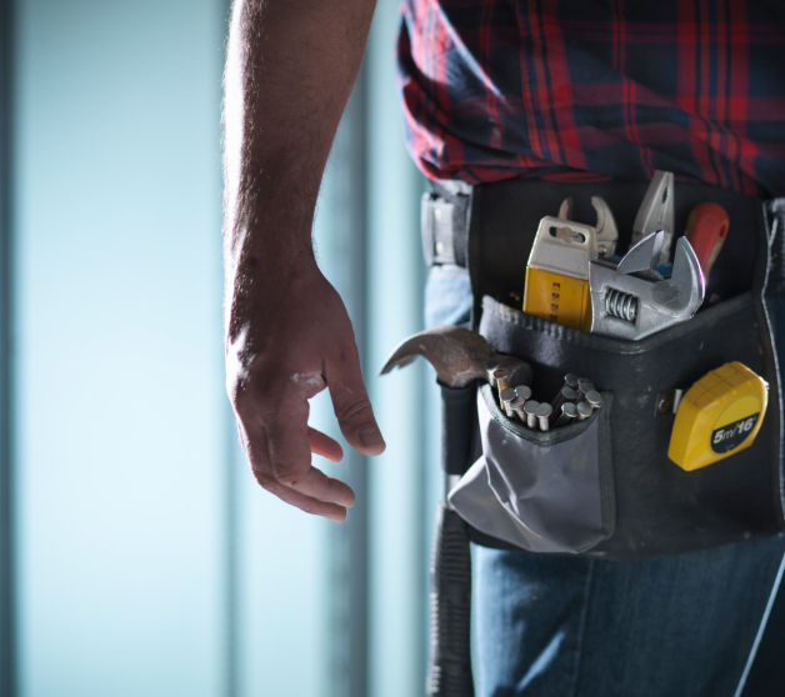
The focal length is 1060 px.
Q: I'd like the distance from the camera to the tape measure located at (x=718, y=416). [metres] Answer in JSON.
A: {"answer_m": 0.725}
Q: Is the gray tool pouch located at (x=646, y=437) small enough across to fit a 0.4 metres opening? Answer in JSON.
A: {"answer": true}
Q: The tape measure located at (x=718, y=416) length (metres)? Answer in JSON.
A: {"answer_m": 0.083}
